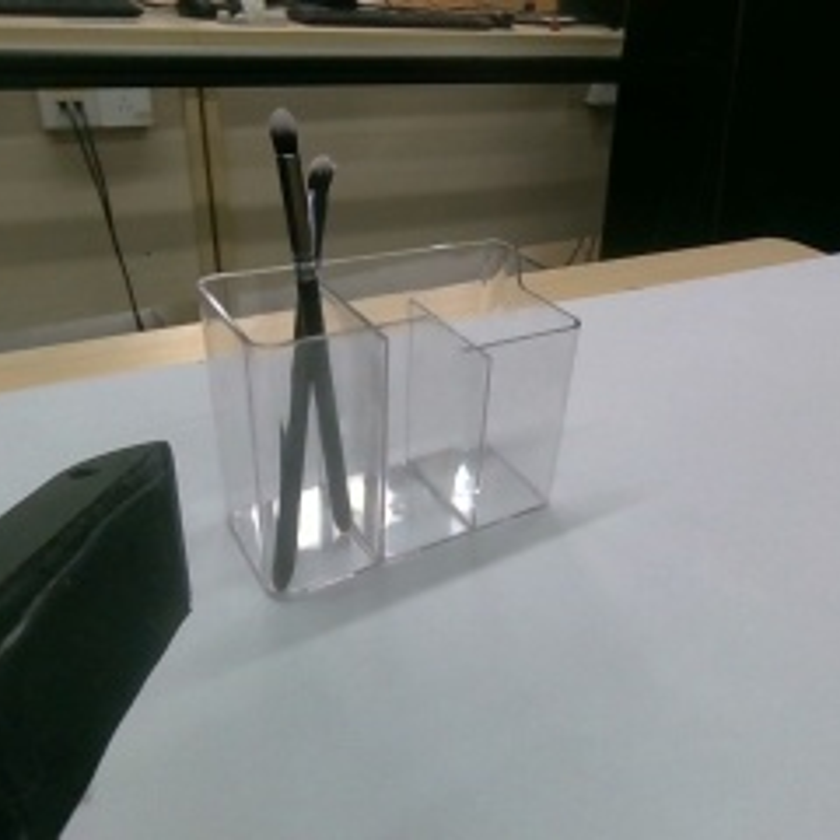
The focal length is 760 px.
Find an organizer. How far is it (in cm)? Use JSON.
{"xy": [442, 358], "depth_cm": 25.3}
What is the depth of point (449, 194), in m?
1.735
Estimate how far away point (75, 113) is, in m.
1.228
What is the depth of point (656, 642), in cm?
26.4
